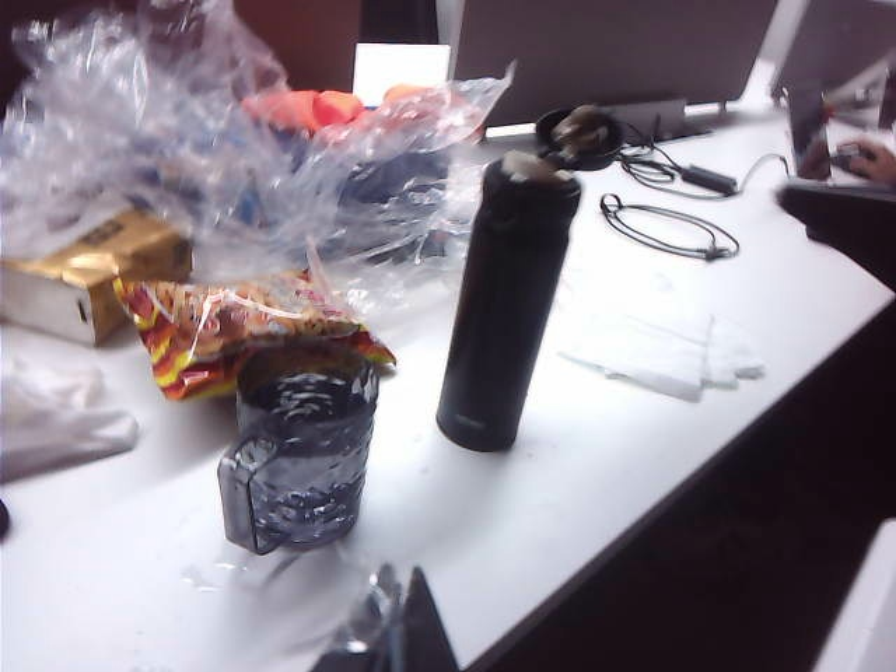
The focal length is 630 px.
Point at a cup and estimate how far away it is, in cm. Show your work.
Position in the image: (290, 476)
Edge pixels: (278, 545), (313, 343)
Size in pixels = sqrt((313 - 278)^2 + (545 - 343)^2) = 205 px
Physical size ≈ 11.7 cm
Depth = focal length * physical size / size in pixels = 630 * 11.7 / 205 = 36.0 cm
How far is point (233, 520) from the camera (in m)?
0.33
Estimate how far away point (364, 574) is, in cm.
36.2
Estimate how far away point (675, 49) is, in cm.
143.0
